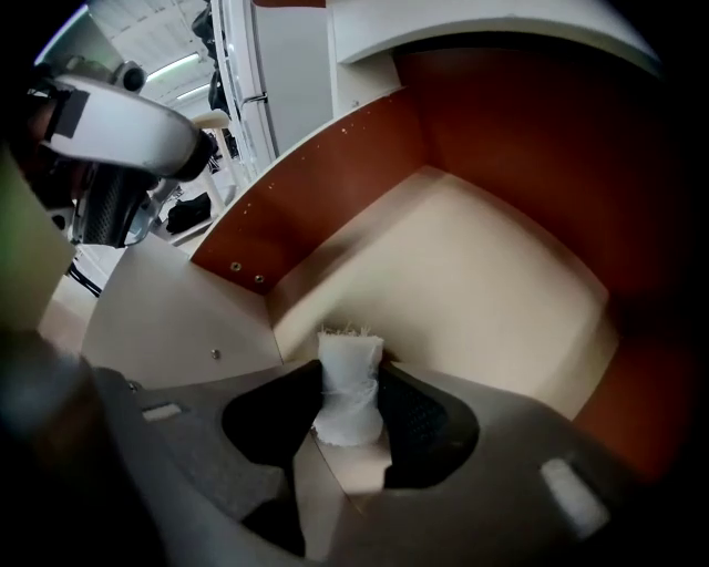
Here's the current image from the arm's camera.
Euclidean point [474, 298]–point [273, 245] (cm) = 18.5
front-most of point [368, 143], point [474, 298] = point [474, 298]
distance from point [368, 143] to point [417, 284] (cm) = 13.7
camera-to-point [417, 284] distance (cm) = 12.7
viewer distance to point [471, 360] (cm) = 9.0
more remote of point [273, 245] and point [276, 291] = point [276, 291]
